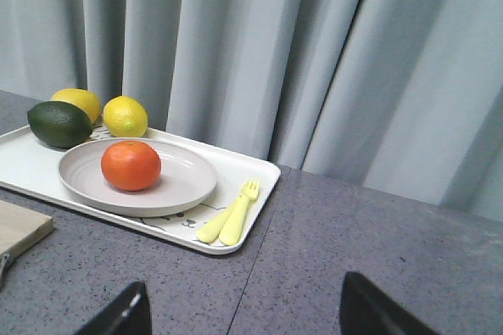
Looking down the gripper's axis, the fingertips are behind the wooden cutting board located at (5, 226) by 27.3 cm.
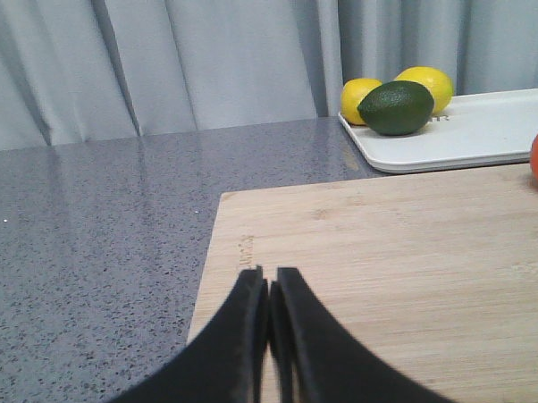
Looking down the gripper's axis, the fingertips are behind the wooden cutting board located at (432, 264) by 12.1 cm.
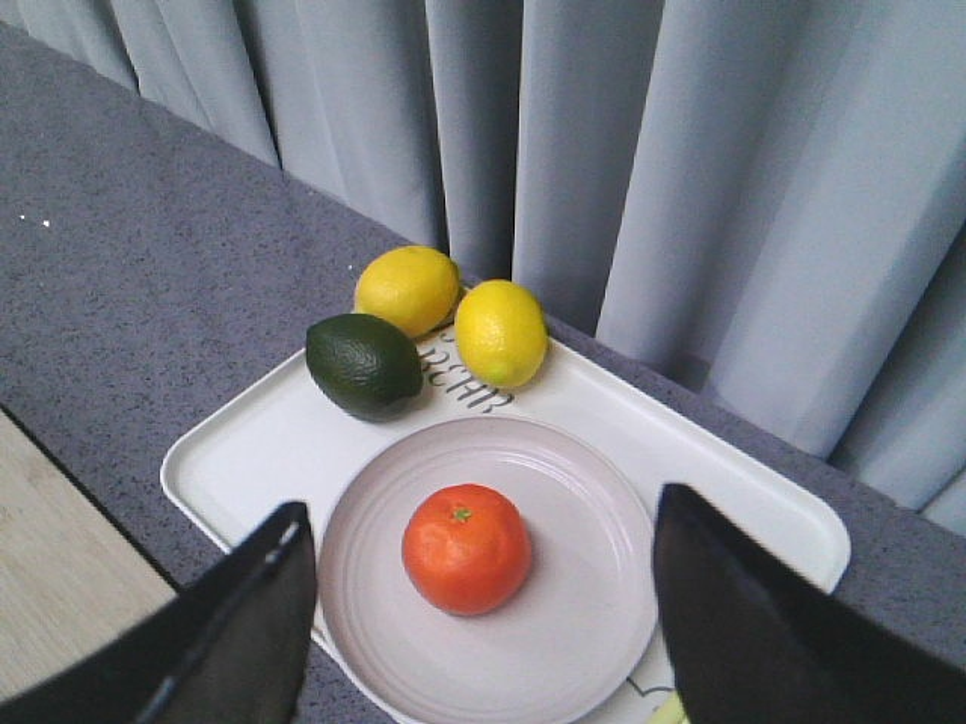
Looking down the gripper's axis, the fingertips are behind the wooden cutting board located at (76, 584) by 26.0 cm.
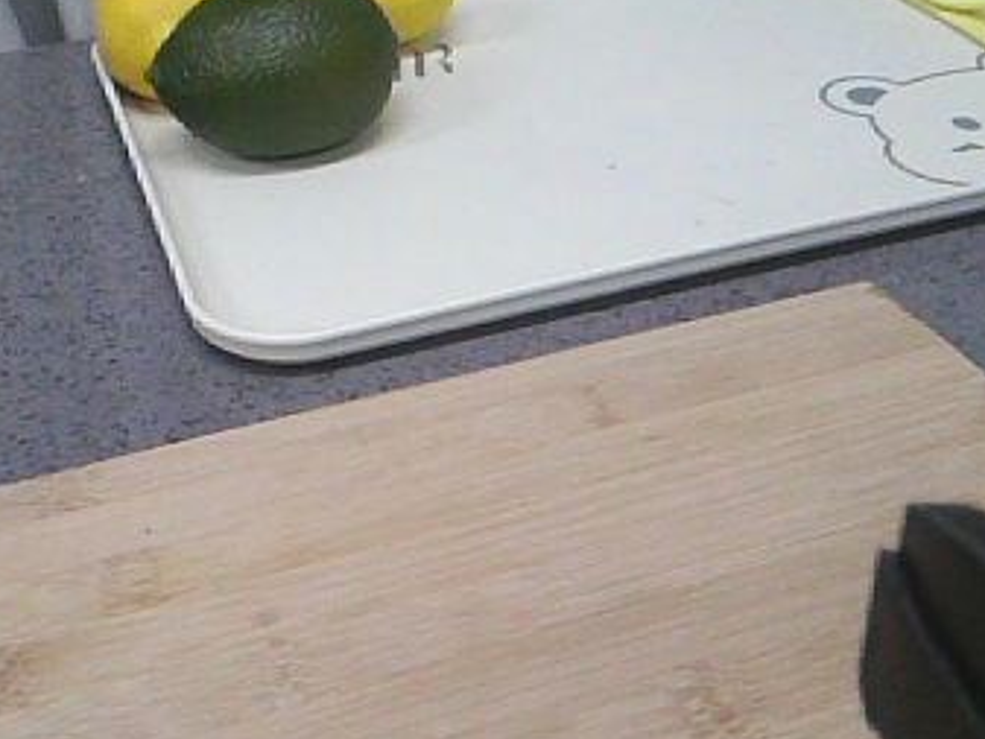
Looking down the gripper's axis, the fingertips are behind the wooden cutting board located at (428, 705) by 13.8 cm.
